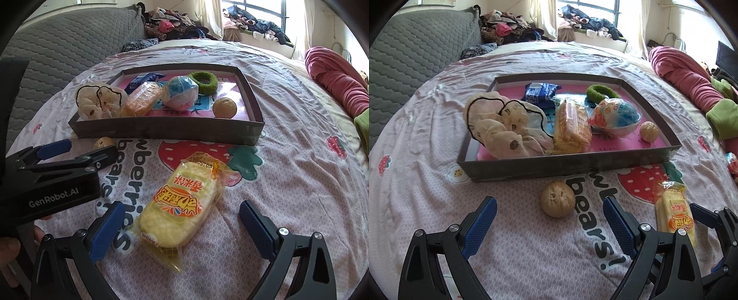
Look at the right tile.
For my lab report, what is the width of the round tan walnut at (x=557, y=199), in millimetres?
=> Width-wise, the round tan walnut at (x=557, y=199) comes in at 33 millimetres.
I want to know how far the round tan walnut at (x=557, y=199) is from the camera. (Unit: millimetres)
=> Relative to the camera, the round tan walnut at (x=557, y=199) sits at a depth of 120 millimetres.
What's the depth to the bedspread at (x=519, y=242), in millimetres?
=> Seen from the camera, the bedspread at (x=519, y=242) lies at a depth of 108 millimetres.
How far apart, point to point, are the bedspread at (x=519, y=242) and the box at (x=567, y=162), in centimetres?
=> Between the bedspread at (x=519, y=242) and the box at (x=567, y=162), the distance is 8.8 centimetres.
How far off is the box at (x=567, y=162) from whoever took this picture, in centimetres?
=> From the lens, the box at (x=567, y=162) is about 14.0 centimetres away.
